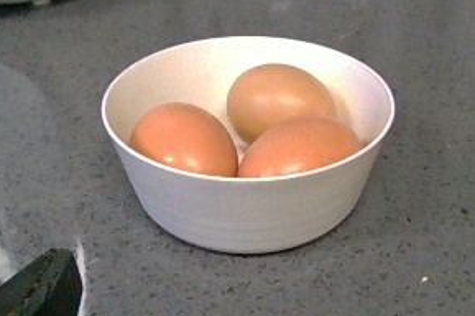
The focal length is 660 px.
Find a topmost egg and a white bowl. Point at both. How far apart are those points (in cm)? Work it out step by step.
Topmost egg: pixel (270, 94), depth ≈ 28.8 cm
White bowl: pixel (225, 214), depth ≈ 23.2 cm
Offset across the image ≈ 4.7 cm
Depth offset = 28.8 − 23.2 = 5.6 cm
Distance = √(offset across the image² + depth offset²) = √(4.7² + 5.6²) = 7.3 cm
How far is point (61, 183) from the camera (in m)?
0.295
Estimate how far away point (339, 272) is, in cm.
24.8
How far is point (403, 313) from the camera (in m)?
0.230
